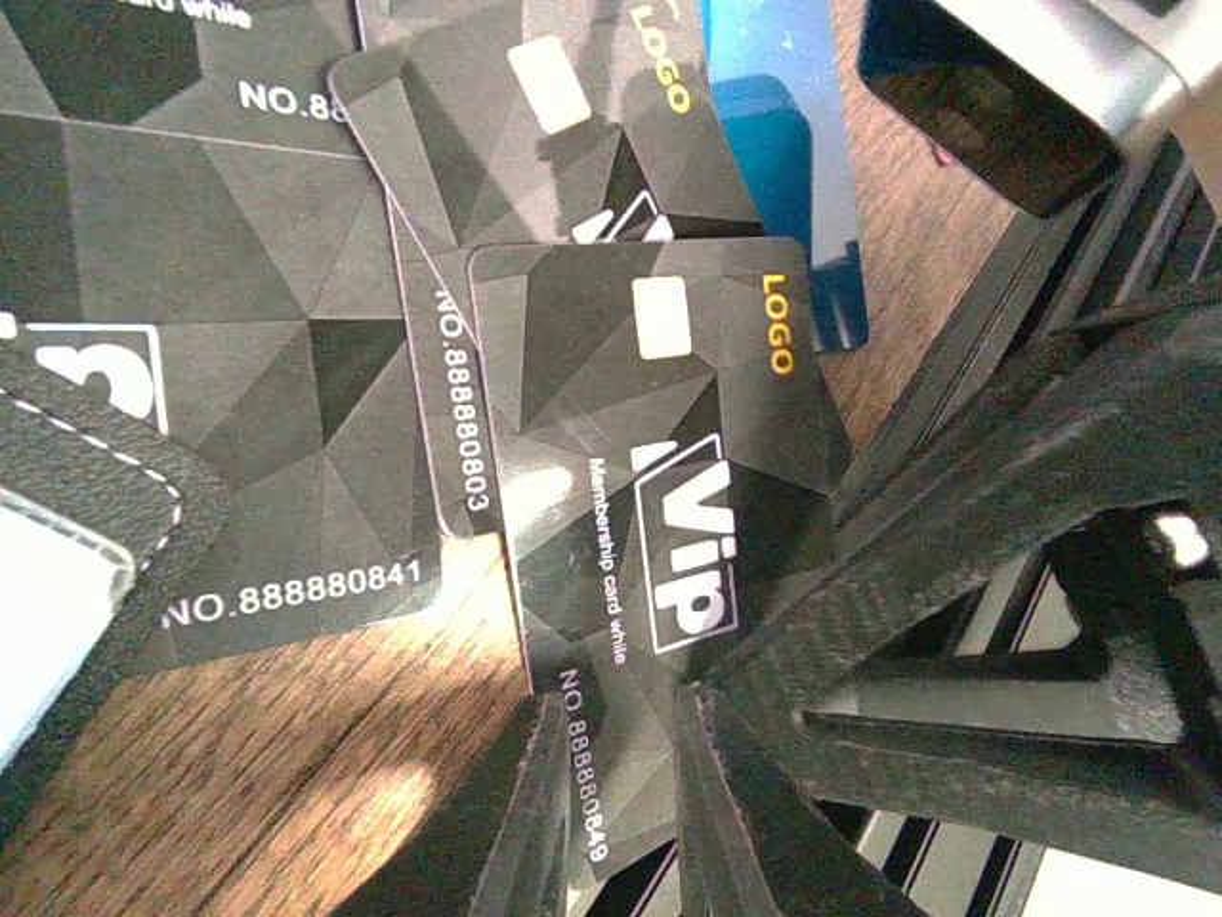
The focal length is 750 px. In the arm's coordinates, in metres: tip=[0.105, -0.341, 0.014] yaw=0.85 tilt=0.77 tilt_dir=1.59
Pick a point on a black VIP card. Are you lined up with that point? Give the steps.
Black VIP card: pixel (197, 277)
Going straight down, the gripper lands at: (594, 725)
Error right in the image: about -0.049 m
Error up in the image: about 0.053 m
Image right, in the arm's axes = (cos(yaw), sin(yaw)) = (cos(0.85), sin(0.85)) = (0.660, 0.751)
Image up, in the arm's axes = (-sin(yaw), cos(yaw)) = (-0.751, 0.660)
Move = error right * image right + error up * image up = -0.049 * (0.660, 0.751) + 0.053 * (-0.751, 0.660) = (-0.072, -0.002) m
Target = tip + move = (0.105, -0.341) + (-0.072, -0.002) = (0.033, -0.343) m
Length of the move = sqrt((-0.072)^2 + (-0.002)^2) = 0.072 m
Lined up (within 0.02 m)? 0.072 >= 0.02, so no
